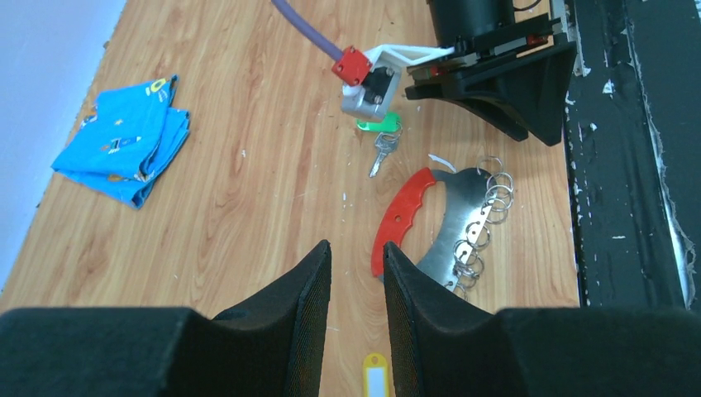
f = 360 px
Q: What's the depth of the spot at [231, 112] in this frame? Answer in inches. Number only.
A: 18.8
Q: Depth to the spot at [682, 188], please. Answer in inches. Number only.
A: 11.1
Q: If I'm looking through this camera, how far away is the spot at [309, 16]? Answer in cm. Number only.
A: 49.7
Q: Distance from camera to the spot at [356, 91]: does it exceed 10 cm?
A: yes
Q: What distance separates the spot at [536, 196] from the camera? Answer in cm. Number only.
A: 31.9
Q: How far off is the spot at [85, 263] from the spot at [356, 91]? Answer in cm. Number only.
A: 45.0
